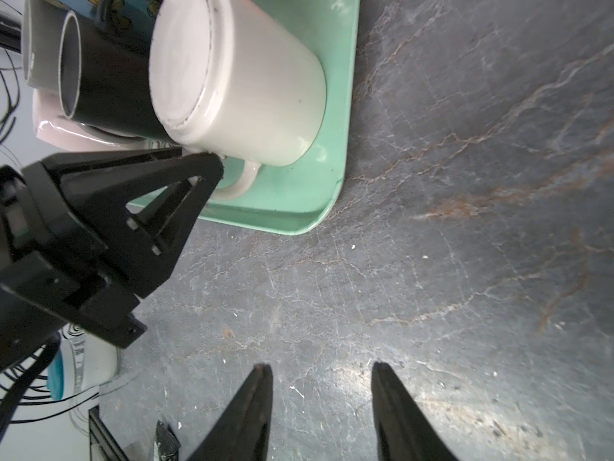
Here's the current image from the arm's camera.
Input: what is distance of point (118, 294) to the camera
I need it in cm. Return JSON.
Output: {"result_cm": 14}
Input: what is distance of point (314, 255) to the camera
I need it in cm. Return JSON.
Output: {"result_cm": 19}
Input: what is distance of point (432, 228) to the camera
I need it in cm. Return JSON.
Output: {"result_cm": 14}
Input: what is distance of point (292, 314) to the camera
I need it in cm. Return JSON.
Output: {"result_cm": 21}
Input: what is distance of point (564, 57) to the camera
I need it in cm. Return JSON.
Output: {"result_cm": 10}
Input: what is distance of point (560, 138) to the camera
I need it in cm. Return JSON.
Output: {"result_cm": 11}
